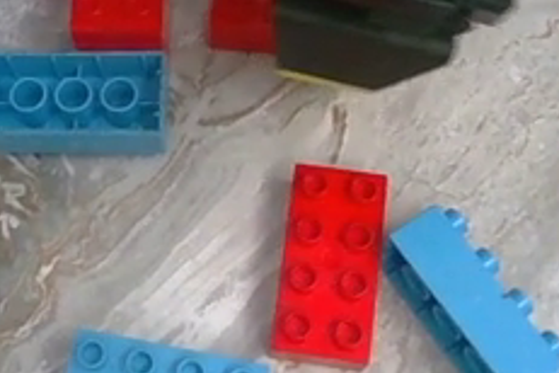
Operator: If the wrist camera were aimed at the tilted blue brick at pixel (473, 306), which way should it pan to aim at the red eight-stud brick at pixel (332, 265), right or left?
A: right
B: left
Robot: B: left
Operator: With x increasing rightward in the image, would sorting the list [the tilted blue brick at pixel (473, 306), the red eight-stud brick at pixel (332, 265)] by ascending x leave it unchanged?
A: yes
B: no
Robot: B: no
